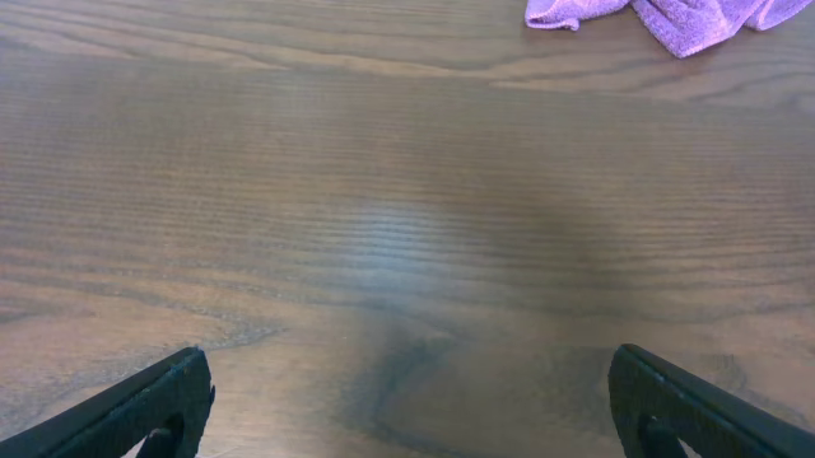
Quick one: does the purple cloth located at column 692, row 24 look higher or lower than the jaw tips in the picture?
In the picture, the purple cloth located at column 692, row 24 appears higher than the jaw tips.
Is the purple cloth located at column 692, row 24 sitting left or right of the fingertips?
Right, judging by the image.
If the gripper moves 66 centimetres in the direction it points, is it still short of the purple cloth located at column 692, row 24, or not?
no
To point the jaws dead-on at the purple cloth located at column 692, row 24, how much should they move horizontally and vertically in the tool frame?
Move 21.6 centimetres to the right and 8.2 centimetres up.
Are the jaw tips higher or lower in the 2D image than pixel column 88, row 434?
The jaw tips are higher in the 2D image.
